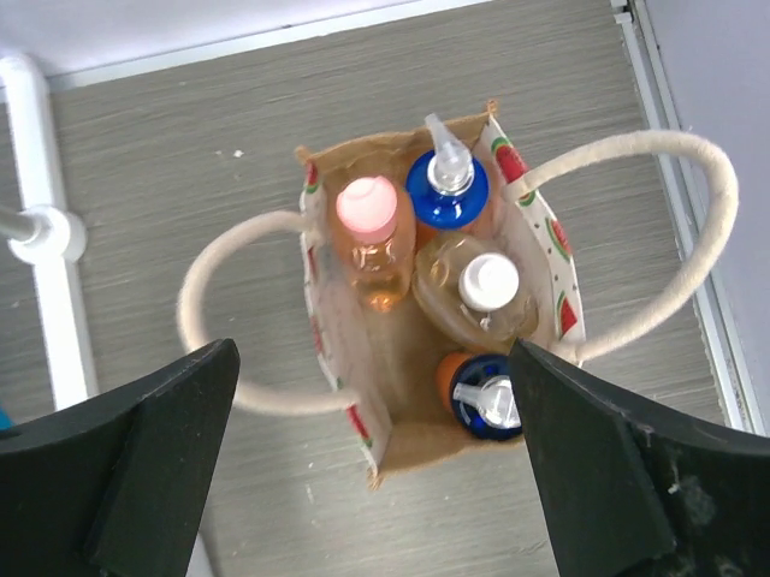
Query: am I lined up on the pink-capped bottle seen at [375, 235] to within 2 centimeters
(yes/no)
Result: no
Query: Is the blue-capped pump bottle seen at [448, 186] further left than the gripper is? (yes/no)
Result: no
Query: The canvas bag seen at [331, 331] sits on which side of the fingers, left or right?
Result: I'm going with left.
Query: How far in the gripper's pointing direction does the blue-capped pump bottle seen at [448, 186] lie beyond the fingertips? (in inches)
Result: Approx. 6.0 inches.
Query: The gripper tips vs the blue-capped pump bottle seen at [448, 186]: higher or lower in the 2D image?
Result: The gripper tips are lower in the 2D image.
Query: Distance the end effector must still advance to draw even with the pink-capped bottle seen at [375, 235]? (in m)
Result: Approximately 0.104 meters.
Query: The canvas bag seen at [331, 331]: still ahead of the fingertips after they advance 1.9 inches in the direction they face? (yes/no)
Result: yes
